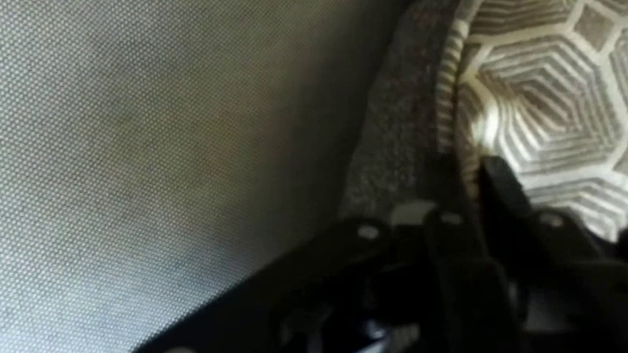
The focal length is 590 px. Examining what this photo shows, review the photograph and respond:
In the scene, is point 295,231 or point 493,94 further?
point 295,231

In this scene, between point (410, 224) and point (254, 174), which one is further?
point (254, 174)

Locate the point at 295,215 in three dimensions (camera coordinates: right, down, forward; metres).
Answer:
(-0.008, 0.016, 0.250)

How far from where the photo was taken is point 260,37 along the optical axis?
0.232 meters

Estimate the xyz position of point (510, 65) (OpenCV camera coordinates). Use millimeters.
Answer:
(60, -34, 176)

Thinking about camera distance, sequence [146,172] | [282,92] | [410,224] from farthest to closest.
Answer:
[282,92], [146,172], [410,224]

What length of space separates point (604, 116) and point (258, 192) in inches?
5.08

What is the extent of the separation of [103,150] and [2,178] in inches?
1.19

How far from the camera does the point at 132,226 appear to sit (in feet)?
0.678

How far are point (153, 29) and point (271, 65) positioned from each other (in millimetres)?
50

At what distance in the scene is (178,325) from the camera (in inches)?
3.78

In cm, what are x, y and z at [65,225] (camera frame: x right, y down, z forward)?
(-7.8, 1.5, 19.2)

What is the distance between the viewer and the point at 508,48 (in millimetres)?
177

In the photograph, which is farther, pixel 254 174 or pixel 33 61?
pixel 254 174

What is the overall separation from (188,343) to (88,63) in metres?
0.129

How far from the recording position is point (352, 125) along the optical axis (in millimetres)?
267

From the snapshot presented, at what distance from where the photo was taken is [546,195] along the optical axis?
173 millimetres

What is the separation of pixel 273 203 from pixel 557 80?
119 millimetres

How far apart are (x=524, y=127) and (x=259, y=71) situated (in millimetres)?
107

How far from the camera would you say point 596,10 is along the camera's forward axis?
0.608 ft

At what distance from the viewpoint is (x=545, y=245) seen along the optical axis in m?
0.116

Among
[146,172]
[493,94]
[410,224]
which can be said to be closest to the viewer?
[410,224]

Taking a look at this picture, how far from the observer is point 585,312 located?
0.093m
